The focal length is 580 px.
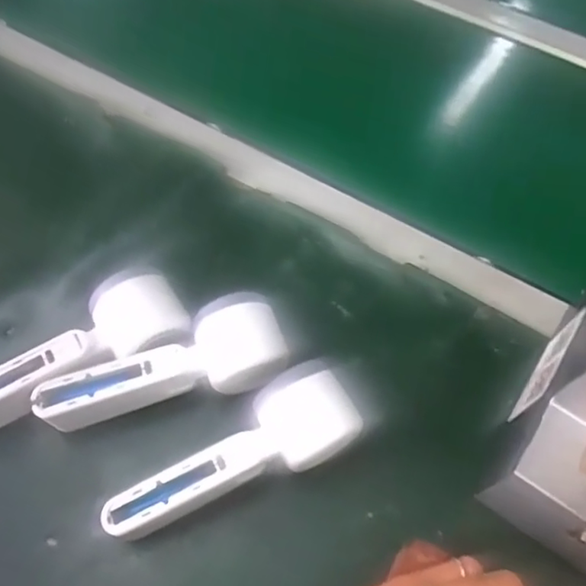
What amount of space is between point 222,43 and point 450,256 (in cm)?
90.3

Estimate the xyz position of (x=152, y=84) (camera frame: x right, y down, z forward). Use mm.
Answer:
(-271, -404, 1119)

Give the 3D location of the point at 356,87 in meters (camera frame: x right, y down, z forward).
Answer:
(0.153, -0.493, 1.387)

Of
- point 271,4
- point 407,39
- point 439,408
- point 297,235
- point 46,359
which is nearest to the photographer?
point 46,359

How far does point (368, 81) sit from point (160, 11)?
53.4 centimetres

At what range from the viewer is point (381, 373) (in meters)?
0.418

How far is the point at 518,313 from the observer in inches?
18.05

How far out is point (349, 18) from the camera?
4.351ft

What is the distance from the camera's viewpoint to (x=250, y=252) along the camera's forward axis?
18.68 inches

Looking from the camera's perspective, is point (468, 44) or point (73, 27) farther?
point (468, 44)

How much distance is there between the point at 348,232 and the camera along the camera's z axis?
0.473m

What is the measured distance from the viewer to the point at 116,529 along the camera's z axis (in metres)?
0.337

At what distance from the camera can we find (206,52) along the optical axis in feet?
3.857

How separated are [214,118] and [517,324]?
97.2 cm

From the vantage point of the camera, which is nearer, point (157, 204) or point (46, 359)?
point (46, 359)

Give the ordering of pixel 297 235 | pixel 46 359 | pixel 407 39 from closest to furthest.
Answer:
pixel 46 359 → pixel 297 235 → pixel 407 39

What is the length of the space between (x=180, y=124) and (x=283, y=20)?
2.754 ft

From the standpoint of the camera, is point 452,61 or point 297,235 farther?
point 452,61

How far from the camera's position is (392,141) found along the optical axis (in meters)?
1.534

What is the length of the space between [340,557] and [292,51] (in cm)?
115.9

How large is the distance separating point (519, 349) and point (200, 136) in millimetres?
320

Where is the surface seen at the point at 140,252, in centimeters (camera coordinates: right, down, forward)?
(-12.3, -3.2, 46.6)

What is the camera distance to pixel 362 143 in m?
1.445
